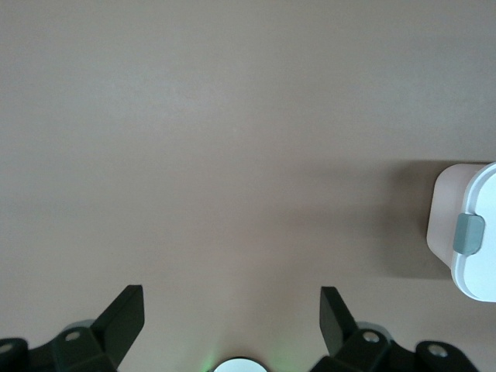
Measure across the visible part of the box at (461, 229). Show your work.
Real size ≈ 22.2 cm
Endpoints: (461, 164), (461, 290)
Size in pixels = 290 - 164 = 126 px
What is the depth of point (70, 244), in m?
0.661
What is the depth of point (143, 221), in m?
0.645
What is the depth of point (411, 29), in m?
0.556
